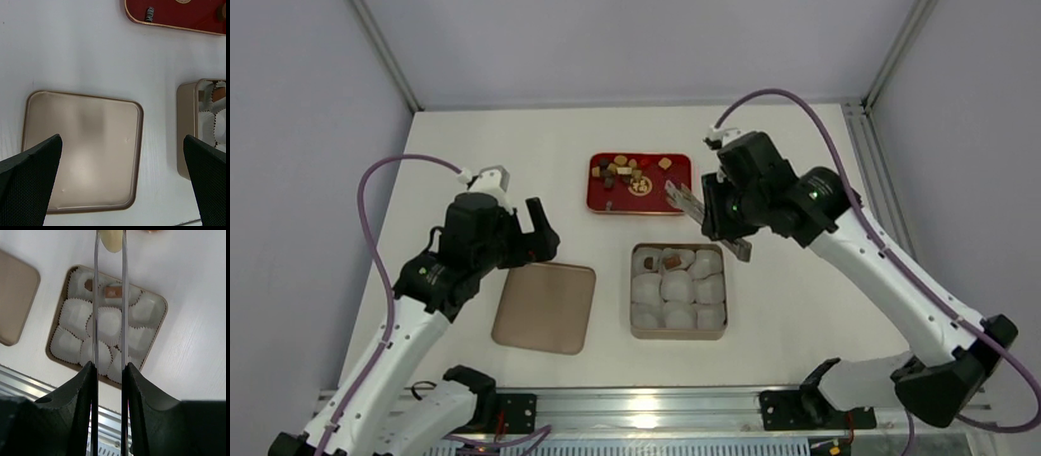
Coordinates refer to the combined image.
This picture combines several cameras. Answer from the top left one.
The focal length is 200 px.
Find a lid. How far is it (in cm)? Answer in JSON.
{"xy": [83, 151], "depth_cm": 32.1}
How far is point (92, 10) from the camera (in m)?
0.323
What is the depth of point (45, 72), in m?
0.301
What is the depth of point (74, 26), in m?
0.314
